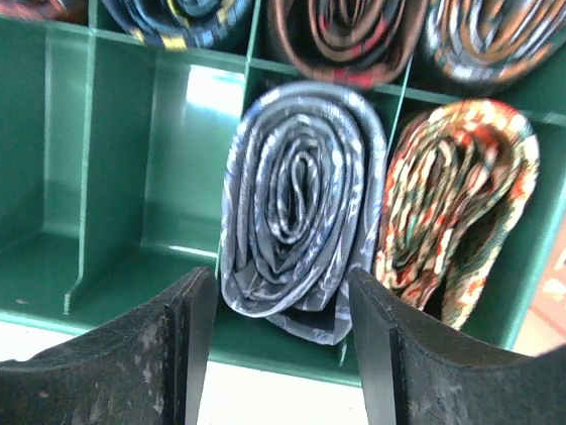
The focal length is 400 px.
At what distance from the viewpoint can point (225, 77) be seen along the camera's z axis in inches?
8.35

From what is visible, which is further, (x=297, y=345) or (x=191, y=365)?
(x=297, y=345)

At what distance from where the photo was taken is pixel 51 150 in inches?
8.84

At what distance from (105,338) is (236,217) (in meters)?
0.09

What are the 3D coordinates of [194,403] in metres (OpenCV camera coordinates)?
(-0.027, 0.057, 0.117)

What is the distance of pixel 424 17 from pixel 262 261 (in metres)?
0.11

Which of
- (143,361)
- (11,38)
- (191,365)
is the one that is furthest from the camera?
(11,38)

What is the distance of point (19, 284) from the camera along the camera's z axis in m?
0.18

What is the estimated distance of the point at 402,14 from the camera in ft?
0.48

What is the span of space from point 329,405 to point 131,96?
22.4 centimetres

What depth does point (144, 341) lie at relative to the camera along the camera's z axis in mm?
82

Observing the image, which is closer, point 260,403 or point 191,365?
point 191,365

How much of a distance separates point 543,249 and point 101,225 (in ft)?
0.60

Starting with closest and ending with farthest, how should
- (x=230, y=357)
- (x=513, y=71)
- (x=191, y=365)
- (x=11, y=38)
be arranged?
(x=191, y=365) → (x=513, y=71) → (x=230, y=357) → (x=11, y=38)

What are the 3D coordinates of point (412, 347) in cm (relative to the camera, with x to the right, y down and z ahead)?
(2.4, 2.5, 7.2)

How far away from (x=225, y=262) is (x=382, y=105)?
0.09 m

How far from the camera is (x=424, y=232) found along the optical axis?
167mm

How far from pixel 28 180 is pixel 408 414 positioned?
0.725 feet

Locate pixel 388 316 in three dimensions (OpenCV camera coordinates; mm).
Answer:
(25, 25, 92)

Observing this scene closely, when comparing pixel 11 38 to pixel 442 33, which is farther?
pixel 11 38

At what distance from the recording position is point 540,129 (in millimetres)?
147

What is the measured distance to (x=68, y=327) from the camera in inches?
6.37

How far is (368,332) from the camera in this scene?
10.7 cm
